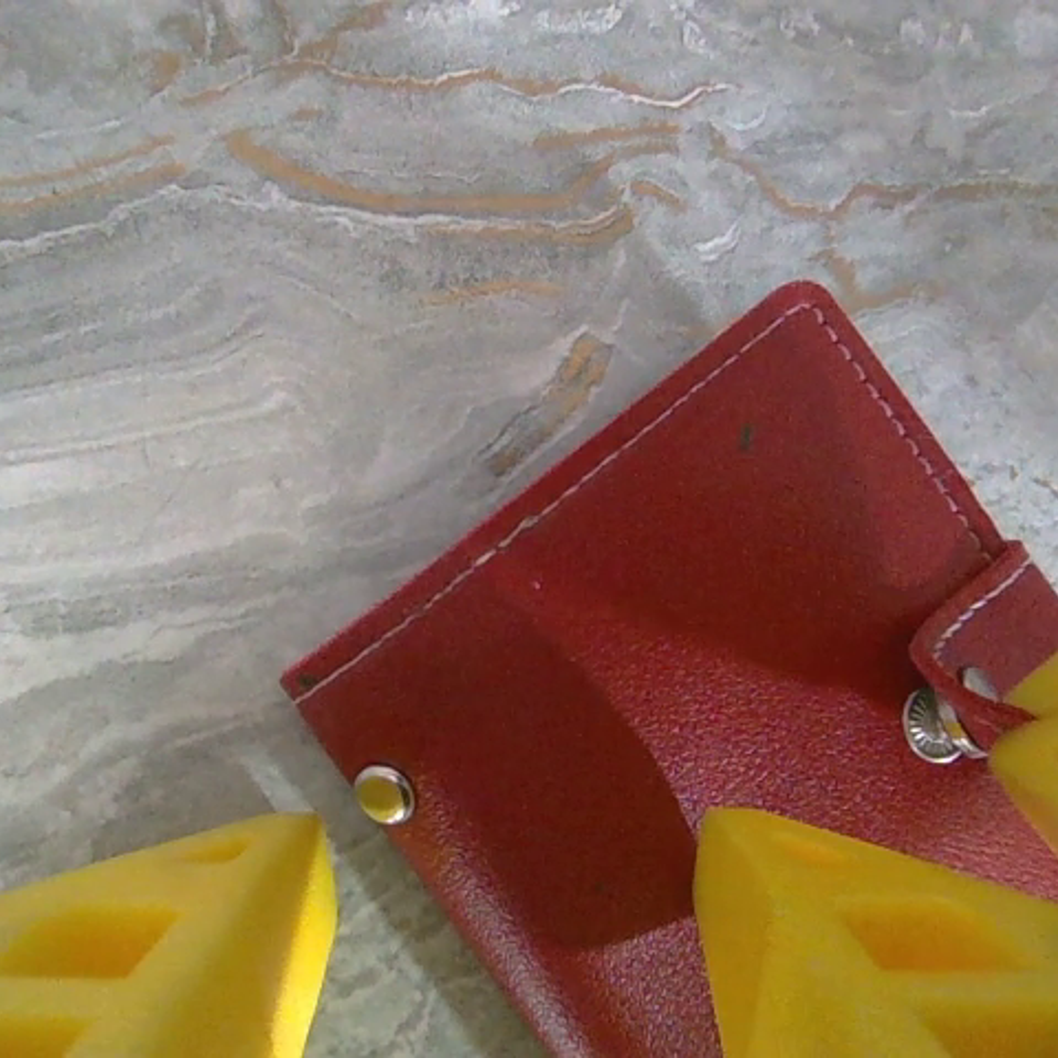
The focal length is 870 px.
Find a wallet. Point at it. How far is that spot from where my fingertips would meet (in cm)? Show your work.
Where the fingertips would meet: at (508, 855), depth ≈ 9.3 cm
Wallet: at (702, 616), depth ≈ 9.7 cm
Ahead = object depth − fingertip depth = 9.7 − 9.3 = 0.4 cm
Right of the fingertips ≈ 2.2 cm
Down from the fingertips ≈ -2.5 cm
Total distance = √(ahead² + right² + down²) = √(0.4² + 2.2² + (-2.5)²) = 3.4 cm
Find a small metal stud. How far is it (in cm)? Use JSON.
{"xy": [384, 792], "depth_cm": 8.8}
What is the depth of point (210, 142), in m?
0.10
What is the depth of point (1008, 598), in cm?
10.6
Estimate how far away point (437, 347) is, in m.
0.11
